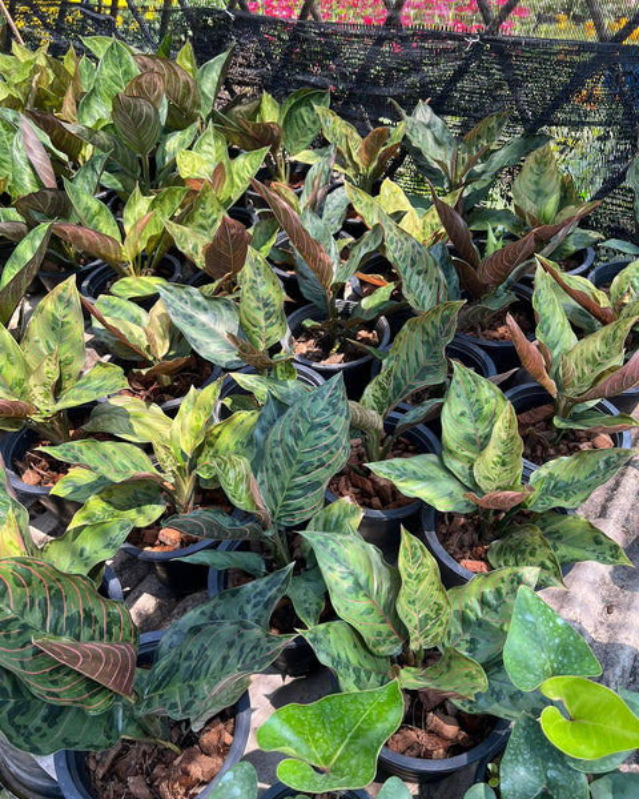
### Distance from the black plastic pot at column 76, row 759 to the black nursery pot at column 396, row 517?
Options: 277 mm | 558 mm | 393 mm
393 mm

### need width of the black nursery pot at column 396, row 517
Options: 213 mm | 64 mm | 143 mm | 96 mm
143 mm

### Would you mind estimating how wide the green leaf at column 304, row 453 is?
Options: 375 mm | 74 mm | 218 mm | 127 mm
74 mm

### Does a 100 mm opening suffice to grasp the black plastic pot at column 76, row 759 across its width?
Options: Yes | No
No

